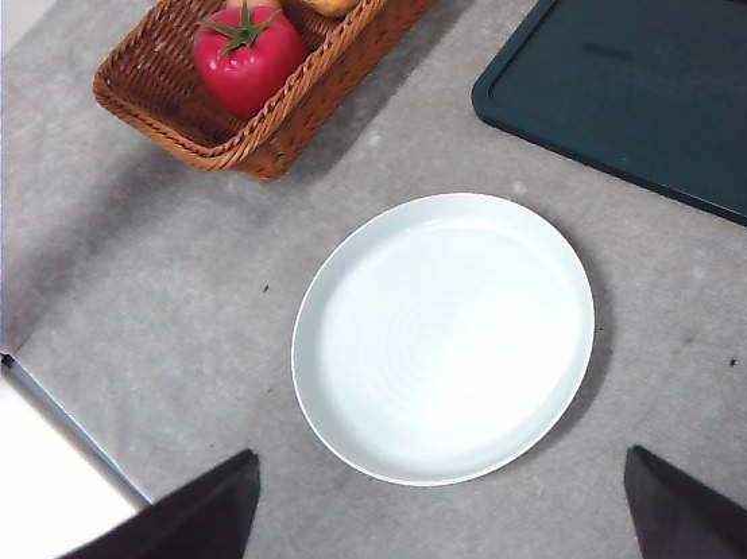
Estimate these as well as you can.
For the tomato, what's the left/right correction for the gripper? Left 144 millimeters.
How far am I from the white plate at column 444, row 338, measured at the fingertips? Around 249 millimeters.
Distance from the jaw tips to the tomato along the approach axis? Around 384 millimeters.
